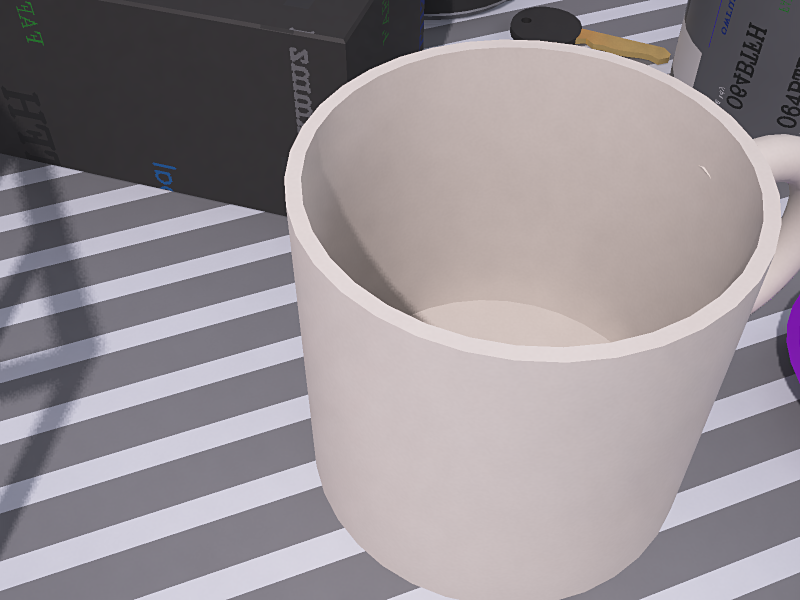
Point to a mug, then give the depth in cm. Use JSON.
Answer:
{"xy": [523, 253], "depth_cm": 24.4}

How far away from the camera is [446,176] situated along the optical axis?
22.4 centimetres

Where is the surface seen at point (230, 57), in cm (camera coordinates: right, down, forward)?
(-4.5, -6.4, 24.9)

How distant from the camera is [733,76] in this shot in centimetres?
28.7

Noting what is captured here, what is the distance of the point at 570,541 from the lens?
0.605ft

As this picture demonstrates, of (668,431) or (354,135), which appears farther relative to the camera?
(354,135)

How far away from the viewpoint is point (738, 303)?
0.493 feet

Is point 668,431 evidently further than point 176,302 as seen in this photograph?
No

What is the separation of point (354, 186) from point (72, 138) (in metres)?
0.127

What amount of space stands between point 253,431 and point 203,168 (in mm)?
90

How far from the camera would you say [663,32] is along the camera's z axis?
358mm

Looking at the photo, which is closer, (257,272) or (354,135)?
(354,135)

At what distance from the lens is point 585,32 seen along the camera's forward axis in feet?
1.157

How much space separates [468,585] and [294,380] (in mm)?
74

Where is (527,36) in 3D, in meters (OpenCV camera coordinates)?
(0.047, -0.098, 0.350)

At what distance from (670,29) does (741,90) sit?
0.271 ft

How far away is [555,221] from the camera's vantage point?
23.3 cm

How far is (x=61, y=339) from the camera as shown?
254 millimetres
